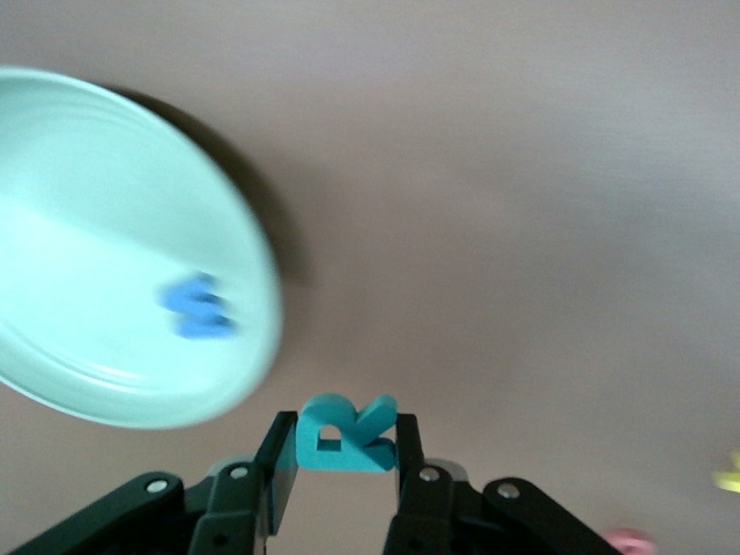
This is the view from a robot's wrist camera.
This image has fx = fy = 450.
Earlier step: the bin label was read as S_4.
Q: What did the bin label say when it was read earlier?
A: The bin label was read as S_4.
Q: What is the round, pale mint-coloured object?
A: a plate or shallow bowl
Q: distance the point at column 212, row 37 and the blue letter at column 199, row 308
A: Best guess: 13.6 cm.
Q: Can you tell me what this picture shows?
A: A black gripper holds a teal letter R above a plain surface, near a pale mint dish with a blue piece in it and small pink and yellow objects at the edges.
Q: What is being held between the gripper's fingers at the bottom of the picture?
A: It is a teal letter R.
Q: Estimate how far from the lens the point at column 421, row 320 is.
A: Depth: 25.9 cm.
